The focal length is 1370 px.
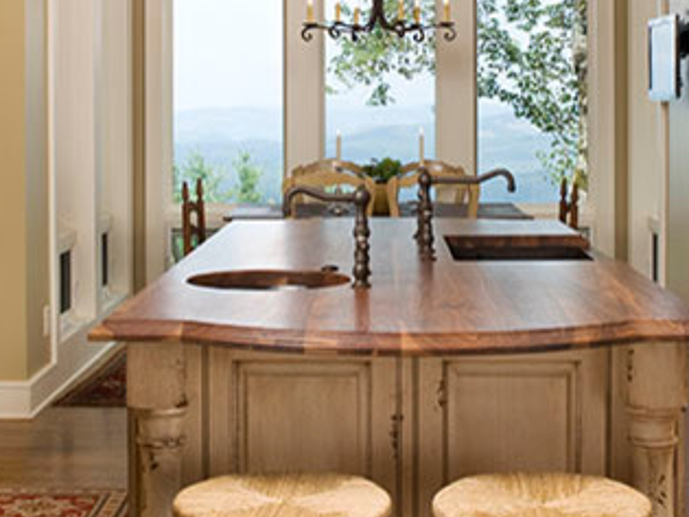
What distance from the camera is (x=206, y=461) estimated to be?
114 inches

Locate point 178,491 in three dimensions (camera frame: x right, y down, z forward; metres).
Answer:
(-0.33, 0.46, 2.75)

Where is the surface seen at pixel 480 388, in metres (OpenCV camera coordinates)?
(0.28, 0.27, 2.87)

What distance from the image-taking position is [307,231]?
458 cm

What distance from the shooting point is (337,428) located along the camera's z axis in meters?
2.89

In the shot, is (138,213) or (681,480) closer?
(681,480)

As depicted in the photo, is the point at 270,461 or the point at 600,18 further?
the point at 600,18

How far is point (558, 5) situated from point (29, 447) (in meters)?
4.38

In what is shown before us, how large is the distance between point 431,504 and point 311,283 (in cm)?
94

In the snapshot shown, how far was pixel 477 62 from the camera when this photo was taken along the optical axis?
8.21m

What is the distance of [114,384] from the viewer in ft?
22.0

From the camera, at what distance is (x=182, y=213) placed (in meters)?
7.96

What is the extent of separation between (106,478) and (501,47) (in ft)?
13.9

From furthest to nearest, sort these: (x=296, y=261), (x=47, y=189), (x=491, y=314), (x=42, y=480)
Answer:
(x=47, y=189) > (x=42, y=480) > (x=296, y=261) > (x=491, y=314)

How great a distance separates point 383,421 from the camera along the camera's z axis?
9.46 ft

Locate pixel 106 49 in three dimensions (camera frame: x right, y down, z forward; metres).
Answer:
(-1.35, -1.19, 7.84)

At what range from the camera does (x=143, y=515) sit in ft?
9.14

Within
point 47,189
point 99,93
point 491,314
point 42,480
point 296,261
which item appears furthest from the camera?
point 99,93

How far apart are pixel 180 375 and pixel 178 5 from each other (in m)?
5.84

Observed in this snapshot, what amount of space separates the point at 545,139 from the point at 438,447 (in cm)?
560

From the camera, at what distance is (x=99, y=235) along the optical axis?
25.3 ft

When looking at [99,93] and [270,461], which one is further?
[99,93]

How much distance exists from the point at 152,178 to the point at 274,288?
5061 mm
